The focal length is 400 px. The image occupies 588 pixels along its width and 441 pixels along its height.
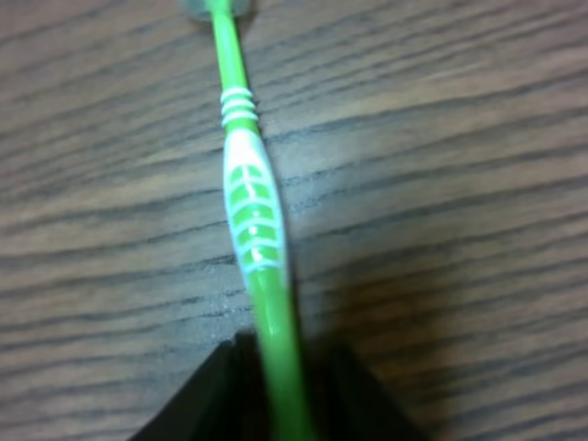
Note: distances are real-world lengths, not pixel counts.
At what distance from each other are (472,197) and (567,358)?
4.4 centimetres

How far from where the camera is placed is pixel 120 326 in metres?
0.102

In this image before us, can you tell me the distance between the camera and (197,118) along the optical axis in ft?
0.347

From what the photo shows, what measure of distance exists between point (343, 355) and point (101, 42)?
4.12 inches

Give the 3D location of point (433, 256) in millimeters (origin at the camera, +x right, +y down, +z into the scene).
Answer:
(35, 9, 101)

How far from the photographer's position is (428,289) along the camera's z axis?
0.100 meters

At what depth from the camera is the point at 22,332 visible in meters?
0.102

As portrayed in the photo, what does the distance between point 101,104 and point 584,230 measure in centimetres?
13.0

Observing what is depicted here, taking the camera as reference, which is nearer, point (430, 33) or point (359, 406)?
point (359, 406)

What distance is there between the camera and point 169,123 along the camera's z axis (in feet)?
0.347

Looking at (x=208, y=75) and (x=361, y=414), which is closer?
(x=361, y=414)

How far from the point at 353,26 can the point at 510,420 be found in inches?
4.20

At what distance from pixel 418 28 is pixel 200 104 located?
6.1 centimetres

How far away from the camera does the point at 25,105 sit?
0.353ft

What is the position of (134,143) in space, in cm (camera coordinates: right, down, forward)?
(-4.3, -2.1, 10.6)

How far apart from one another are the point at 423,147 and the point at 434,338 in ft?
0.157

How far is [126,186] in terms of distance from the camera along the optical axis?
105 millimetres

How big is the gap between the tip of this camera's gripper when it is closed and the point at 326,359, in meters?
0.013

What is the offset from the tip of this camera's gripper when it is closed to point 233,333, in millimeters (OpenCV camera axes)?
(-11, -6, 6)

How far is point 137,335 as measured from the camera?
0.101m

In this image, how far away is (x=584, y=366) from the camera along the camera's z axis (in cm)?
9.7

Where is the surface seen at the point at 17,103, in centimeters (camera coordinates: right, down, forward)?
(-7.8, -3.3, 10.8)

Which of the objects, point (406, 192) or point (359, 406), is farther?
point (406, 192)

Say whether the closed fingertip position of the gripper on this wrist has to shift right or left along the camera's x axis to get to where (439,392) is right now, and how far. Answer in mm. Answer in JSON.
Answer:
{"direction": "right", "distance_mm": 39}
